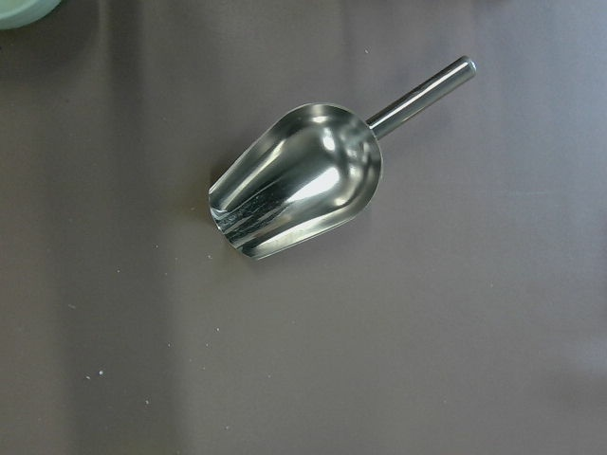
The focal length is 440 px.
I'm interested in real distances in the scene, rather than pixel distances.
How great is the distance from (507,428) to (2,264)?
0.473 meters

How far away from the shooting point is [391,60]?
1.281 feet

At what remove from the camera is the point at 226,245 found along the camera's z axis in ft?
1.242

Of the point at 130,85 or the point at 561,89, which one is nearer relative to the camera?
the point at 130,85

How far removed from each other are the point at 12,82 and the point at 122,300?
19.7 centimetres

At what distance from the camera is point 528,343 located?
417 mm

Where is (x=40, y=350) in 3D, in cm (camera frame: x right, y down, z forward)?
(-21.9, 10.3, 36.2)

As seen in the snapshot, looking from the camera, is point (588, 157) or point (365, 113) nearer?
point (365, 113)

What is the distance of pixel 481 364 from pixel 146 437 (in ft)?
1.010

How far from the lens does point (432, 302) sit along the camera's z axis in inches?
15.88

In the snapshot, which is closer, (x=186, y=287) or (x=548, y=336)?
(x=186, y=287)

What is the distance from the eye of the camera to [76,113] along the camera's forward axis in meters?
0.359

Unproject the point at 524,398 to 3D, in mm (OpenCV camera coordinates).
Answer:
(209, 165, 418)

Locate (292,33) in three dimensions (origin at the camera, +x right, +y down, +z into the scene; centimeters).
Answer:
(-1.0, -16.6, 37.9)

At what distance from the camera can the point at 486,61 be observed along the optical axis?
1.317 ft

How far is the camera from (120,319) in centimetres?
36.9

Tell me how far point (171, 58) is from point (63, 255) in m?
0.187

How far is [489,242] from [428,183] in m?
0.081

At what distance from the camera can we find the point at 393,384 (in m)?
0.401

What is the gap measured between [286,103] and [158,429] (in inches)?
11.90

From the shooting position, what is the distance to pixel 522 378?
1.369 ft
